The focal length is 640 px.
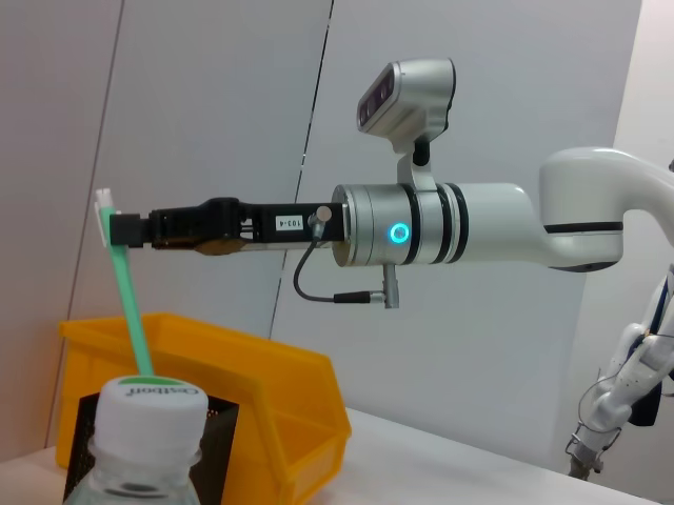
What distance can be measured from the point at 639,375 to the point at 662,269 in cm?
67.8

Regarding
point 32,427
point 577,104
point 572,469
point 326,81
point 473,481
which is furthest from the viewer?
point 572,469

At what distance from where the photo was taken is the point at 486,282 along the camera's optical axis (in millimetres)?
853

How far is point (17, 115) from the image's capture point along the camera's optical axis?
1.594ft

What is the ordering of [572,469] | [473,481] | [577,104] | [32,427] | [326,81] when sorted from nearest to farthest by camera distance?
1. [32,427]
2. [473,481]
3. [577,104]
4. [326,81]
5. [572,469]

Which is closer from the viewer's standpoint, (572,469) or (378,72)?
(378,72)

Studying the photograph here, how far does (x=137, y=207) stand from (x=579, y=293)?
1.779 ft

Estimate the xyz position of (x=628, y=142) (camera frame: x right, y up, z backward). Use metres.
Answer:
(1.118, 0.425, -2.431)

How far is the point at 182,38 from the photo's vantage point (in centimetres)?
64.4

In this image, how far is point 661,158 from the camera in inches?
94.20

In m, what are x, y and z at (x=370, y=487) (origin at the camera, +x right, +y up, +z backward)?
(0.039, -0.230, -0.637)

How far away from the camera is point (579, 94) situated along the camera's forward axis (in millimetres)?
818

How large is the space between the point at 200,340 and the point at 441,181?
41.5cm

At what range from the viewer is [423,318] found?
882 millimetres

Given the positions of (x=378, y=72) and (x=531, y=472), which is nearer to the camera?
(x=531, y=472)

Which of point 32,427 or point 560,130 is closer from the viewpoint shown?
point 32,427

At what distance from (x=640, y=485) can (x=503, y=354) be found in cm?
198.3

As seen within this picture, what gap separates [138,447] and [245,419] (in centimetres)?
28.8

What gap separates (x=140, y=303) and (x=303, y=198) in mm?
350

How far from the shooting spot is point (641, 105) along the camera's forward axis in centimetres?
241.3

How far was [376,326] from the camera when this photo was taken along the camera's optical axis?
0.905 meters

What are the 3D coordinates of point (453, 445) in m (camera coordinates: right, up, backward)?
(0.159, -0.246, -0.832)

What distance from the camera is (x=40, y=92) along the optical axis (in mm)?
500
